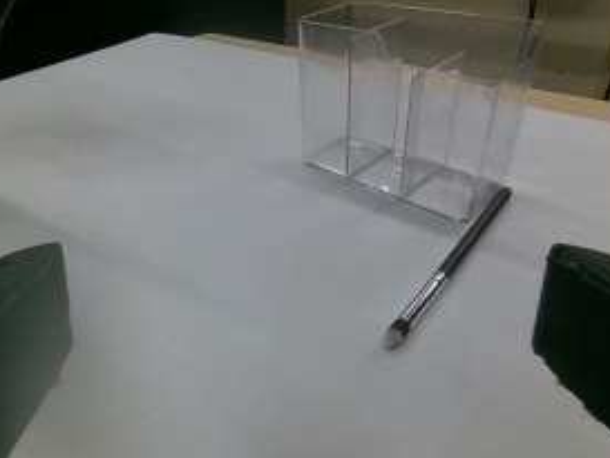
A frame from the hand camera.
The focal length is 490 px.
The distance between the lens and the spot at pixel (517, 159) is 352 millimetres.
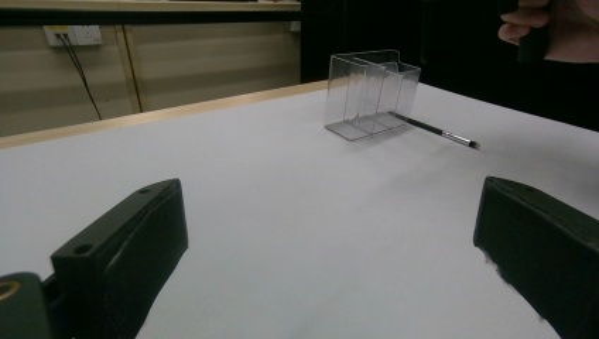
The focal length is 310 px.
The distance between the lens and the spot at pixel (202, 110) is 525 millimetres.
